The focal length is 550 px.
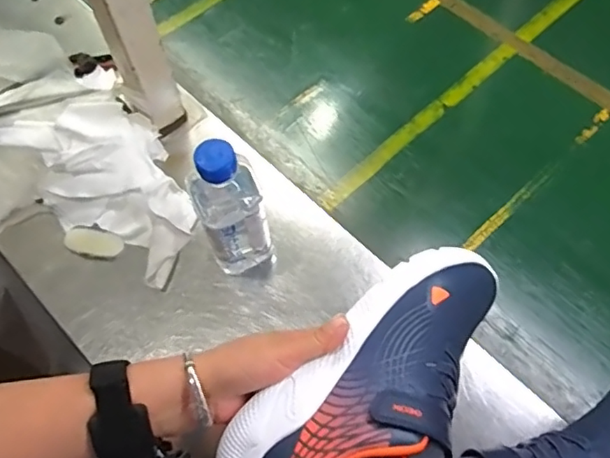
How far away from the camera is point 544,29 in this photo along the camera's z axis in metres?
0.746

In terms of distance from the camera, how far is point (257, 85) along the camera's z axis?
0.704m

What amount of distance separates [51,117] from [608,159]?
2.050ft

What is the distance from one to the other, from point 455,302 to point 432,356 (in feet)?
0.181

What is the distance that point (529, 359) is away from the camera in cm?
53.4

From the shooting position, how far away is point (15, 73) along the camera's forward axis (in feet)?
2.168

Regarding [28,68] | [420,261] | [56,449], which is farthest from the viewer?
[28,68]

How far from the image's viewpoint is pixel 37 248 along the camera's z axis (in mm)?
585

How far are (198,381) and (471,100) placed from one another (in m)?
0.498

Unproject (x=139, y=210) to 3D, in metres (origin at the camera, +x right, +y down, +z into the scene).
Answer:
(-0.170, -0.019, 0.582)

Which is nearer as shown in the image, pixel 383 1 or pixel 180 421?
pixel 180 421

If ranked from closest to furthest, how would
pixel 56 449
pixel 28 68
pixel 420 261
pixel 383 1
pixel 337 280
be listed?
pixel 56 449 < pixel 420 261 < pixel 337 280 < pixel 28 68 < pixel 383 1

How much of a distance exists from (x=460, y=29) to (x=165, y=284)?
0.516m

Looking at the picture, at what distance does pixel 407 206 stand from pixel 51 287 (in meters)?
0.378

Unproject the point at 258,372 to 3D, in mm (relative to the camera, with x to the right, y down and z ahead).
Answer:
(-32, 98, 382)

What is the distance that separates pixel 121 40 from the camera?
0.520m

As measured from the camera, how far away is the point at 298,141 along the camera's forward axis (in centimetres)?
66.1

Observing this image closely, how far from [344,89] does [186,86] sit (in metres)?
0.201

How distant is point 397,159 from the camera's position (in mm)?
648

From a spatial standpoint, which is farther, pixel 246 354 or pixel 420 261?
pixel 420 261

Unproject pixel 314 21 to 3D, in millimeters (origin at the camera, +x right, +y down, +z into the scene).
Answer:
(14, -287, 768)

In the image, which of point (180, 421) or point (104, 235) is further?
point (104, 235)

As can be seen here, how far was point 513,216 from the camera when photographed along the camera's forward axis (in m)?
0.608
